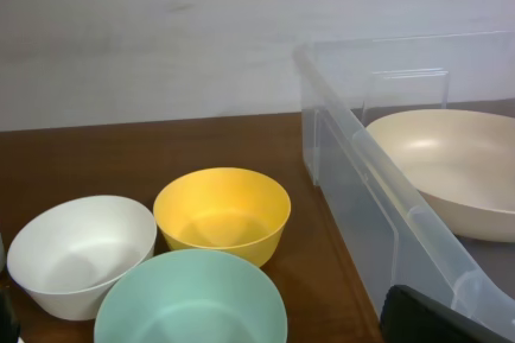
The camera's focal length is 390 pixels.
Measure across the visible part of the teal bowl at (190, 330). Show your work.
Actual span: about 11.9 cm
Edges: (97, 316), (285, 316)
Apparent span = 285 - 97 = 188 px
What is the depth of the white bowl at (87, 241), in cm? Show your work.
Actual span: about 11.6 cm
Edges: (35, 299), (127, 198)
Apparent span = sqrt((127 - 35)^2 + (299 - 198)^2) = 137 px
Depth = focal length * actual span / apparent span = 390 * 11.6 / 137 = 33.0 cm
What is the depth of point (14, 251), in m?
0.31
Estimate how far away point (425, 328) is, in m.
0.08
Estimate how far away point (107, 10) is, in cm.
53.8
